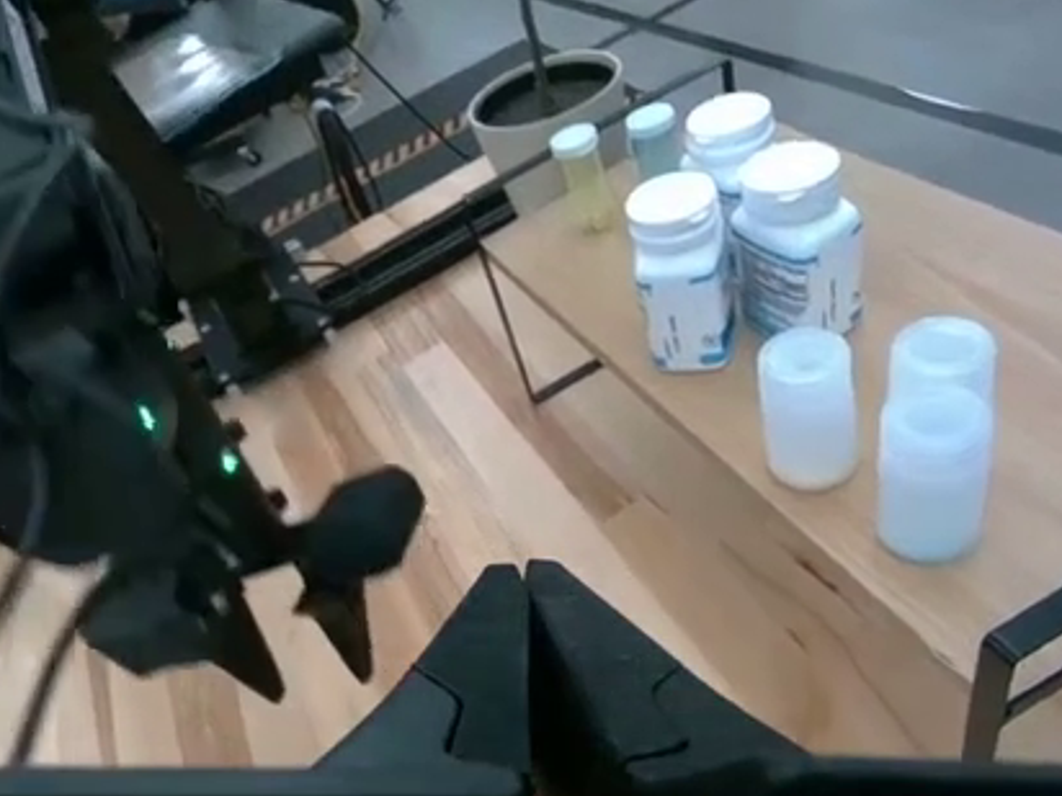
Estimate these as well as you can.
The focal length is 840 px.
Estimate the physical length of the white cap at 805,361 from the picture. Answer in cm.
I'd put the white cap at 805,361 at 6.6 cm.
how far the white cap at 805,361 from the white-capped bottle at 936,416
Answer in cm.
Around 5.0 cm.
